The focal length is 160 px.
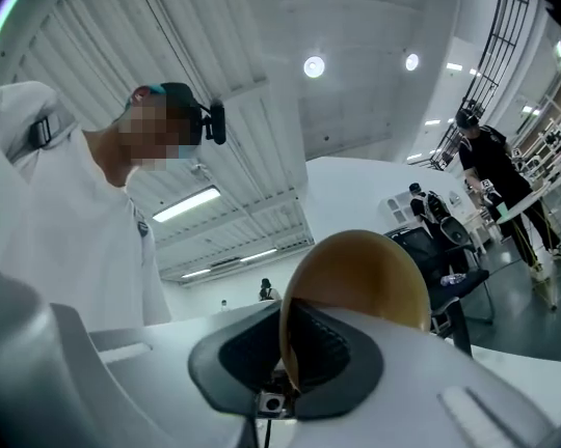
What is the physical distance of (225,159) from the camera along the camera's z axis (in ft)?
7.010

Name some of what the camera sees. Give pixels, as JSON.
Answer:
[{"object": "bowl", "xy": [363, 273]}]

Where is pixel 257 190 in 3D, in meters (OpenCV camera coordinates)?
(-0.453, -0.648, 2.959)

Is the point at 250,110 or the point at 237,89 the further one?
the point at 250,110

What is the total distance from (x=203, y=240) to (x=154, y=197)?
2.044 meters

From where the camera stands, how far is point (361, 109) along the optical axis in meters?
4.535

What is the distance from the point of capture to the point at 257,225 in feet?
13.135

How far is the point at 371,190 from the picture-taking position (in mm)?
3010

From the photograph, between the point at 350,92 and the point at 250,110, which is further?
the point at 350,92

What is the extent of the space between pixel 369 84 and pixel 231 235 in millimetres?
6641

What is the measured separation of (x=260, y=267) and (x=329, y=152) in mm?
5576

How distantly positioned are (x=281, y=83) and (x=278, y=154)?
1143 millimetres

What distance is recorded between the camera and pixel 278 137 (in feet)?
6.758

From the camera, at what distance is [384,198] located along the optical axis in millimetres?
2828

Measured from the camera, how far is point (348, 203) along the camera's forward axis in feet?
9.811

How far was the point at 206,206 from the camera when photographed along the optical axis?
3064 millimetres

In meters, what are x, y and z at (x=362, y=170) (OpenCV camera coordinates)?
(1.917, -1.271, 3.305)
